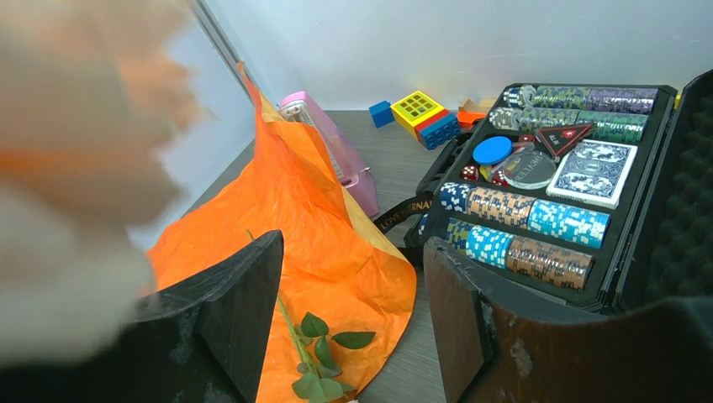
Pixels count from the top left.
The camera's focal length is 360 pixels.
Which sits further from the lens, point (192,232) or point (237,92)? point (237,92)
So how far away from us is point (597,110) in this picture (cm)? 45.6
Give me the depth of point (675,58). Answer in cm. 45.2
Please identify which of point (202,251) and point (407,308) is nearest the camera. point (407,308)
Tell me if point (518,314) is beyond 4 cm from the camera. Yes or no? Yes
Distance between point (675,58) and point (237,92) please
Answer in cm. 85.0
